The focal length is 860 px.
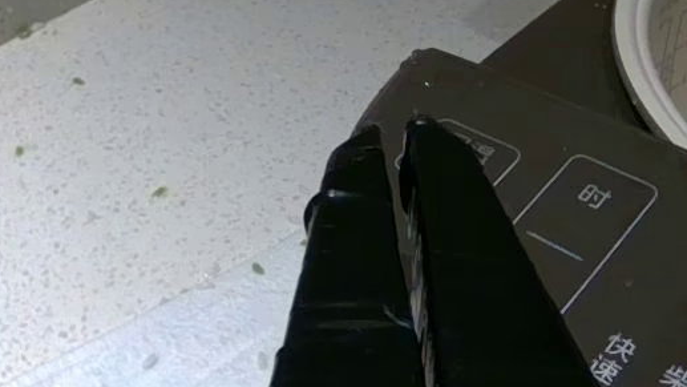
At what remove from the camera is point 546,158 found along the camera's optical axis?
0.174m

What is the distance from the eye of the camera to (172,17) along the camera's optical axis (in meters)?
0.582

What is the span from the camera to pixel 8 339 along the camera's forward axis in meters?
0.388

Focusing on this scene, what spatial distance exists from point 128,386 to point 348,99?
0.222 meters

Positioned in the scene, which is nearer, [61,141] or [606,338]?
[606,338]

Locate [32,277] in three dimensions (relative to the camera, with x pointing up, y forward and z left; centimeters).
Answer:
(-4.1, 41.4, 15.2)

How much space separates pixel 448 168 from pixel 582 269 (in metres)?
0.050

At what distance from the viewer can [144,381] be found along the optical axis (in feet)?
1.189

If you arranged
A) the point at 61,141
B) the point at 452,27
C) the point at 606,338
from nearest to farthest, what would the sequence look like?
the point at 606,338, the point at 61,141, the point at 452,27

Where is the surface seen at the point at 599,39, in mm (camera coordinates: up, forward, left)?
(49, 271, -81)

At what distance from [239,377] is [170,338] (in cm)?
3.9

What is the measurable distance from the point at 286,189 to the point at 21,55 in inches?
8.79

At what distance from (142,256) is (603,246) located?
30.3cm

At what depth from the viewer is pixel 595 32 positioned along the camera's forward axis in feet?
0.897

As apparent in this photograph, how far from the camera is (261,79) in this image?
1.729 feet

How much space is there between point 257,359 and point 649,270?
9.44 inches

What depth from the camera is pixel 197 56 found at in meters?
0.546

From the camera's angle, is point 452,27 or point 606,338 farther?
point 452,27

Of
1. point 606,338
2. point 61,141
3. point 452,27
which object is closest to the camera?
point 606,338

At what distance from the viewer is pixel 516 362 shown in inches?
3.39

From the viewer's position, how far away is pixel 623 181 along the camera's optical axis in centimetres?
16.7

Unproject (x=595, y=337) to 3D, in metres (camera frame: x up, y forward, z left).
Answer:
(-0.026, 0.153, -0.045)
